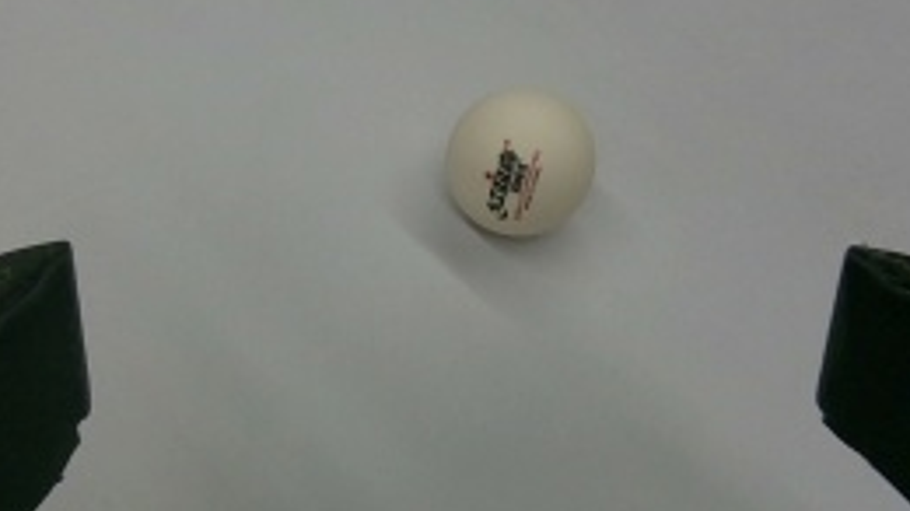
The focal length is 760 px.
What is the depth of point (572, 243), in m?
0.214
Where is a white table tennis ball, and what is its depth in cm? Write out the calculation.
Pixel: (519, 159)
Edges: (446, 164), (593, 164)
Apparent size = 593 - 446 = 147 px
Physical size ≈ 3.7 cm
Depth = focal length * physical size / apparent size = 760 * 3.7 / 147 = 19.1 cm
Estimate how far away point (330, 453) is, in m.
0.171
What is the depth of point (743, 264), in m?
0.217
